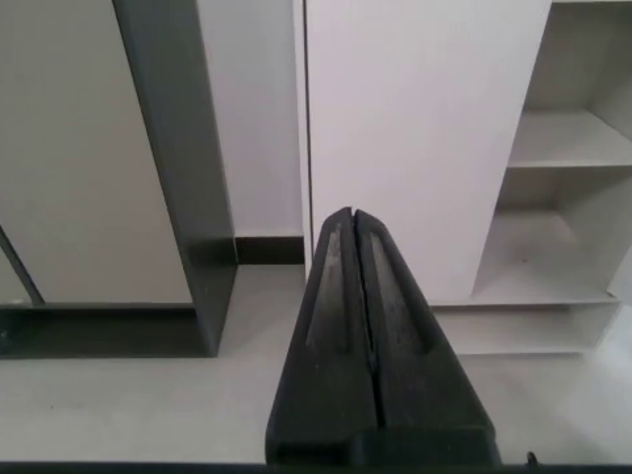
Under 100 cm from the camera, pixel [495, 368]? Yes
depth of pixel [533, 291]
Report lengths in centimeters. 55 cm
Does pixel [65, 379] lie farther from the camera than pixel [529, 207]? No
